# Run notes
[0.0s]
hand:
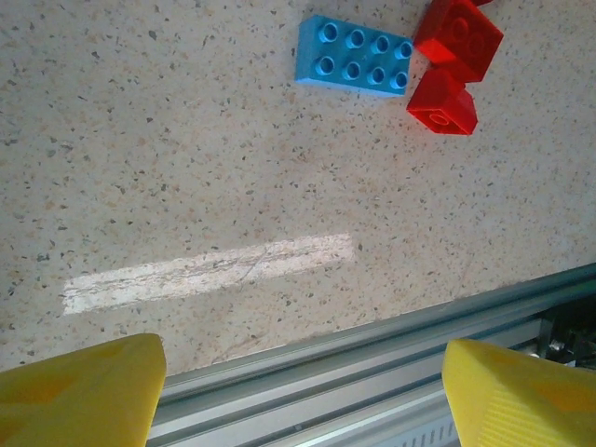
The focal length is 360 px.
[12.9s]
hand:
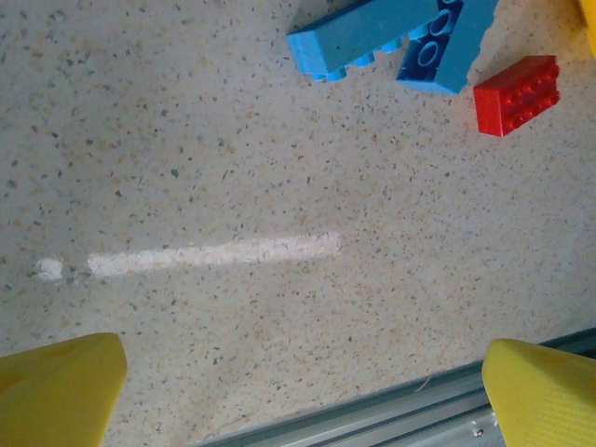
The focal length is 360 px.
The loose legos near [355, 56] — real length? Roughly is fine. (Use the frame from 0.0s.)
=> Around 65 mm
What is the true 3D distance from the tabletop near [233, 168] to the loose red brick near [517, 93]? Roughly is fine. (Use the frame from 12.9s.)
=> Around 175 mm
